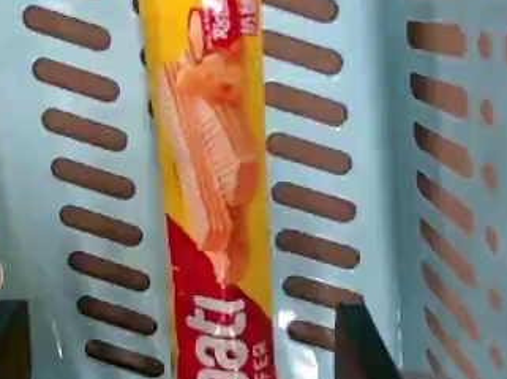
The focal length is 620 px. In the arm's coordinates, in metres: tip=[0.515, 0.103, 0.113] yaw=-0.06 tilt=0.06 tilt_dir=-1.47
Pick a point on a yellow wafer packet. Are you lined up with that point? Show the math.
Yellow wafer packet: at (207, 209)
Going straight down, the gripper lands at: (187, 295)
Gap right in the picture ≈ 0.005 m
Gap up in the picture ≈ 0.025 m
Picture right, in the arm's axes = (cos(yaw), sin(yaw)) = (cos(-0.06), sin(-0.06)) = (0.998, -0.060)
Picture up, in the arm's axes = (-sin(yaw), cos(yaw)) = (0.060, 0.998)
Move = gap right × picture right + gap up × picture up = 0.005 × (0.998, -0.060) + 0.025 × (0.060, 0.998) = (0.006, 0.025) m
Target = tip + move = (0.515, 0.103) + (0.006, 0.025) = (0.521, 0.128) m
Distance to move = √(0.006² + 0.025²) = 0.026 m
Lined up (within 0.02 m)? 0.026 ≥ 0.02, so no
